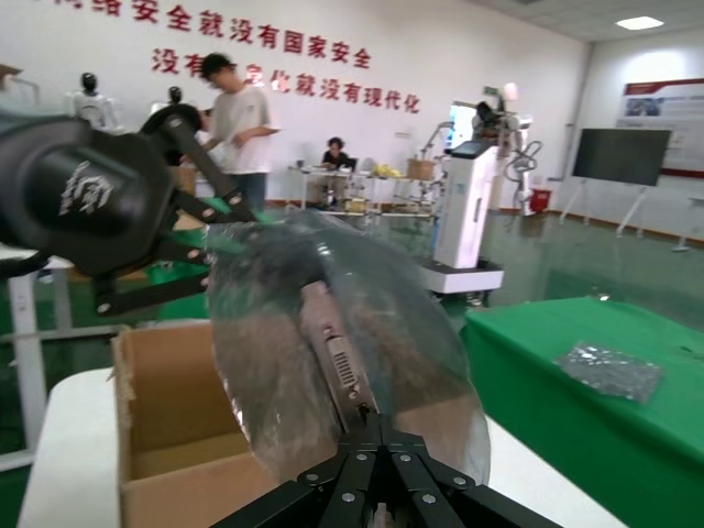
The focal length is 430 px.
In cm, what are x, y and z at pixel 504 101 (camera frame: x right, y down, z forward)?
(107.1, -118.0, 306.2)

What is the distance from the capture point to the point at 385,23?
6.024 metres

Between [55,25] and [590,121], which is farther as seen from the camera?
[590,121]

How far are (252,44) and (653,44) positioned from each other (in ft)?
19.838

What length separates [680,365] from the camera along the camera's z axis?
3.141 ft

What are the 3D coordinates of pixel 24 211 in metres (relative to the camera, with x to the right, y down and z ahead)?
(-0.156, -0.026, 0.202)

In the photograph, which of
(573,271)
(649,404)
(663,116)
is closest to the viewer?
(649,404)

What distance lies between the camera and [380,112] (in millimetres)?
6301

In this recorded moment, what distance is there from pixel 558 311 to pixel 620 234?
6.575 metres

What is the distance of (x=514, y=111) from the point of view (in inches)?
121.45

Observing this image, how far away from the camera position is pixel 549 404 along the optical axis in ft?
2.927

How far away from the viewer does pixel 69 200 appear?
0.683ft

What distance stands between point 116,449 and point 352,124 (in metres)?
6.105

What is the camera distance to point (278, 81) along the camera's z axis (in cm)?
570.0

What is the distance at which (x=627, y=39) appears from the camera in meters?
6.861

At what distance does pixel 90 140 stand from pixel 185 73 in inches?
231.84

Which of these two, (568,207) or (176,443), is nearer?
(176,443)

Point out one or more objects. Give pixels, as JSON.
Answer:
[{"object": "bag", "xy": [276, 352]}, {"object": "graphics card", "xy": [332, 344]}]
